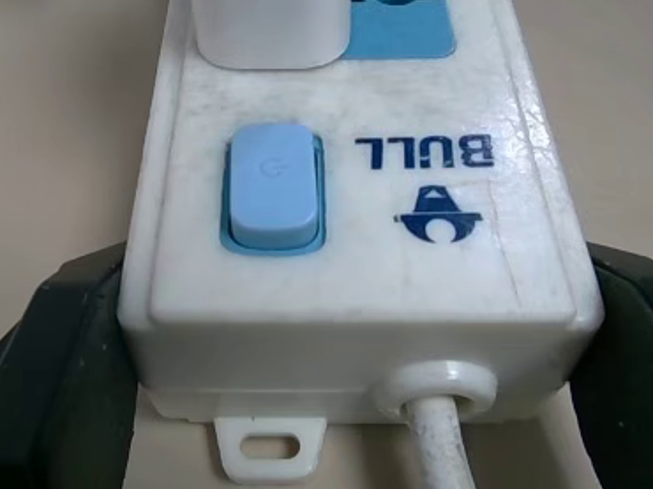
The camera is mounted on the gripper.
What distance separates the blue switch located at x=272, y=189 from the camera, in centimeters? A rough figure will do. 9 centimeters
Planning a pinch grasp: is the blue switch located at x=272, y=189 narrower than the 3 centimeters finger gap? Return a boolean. True
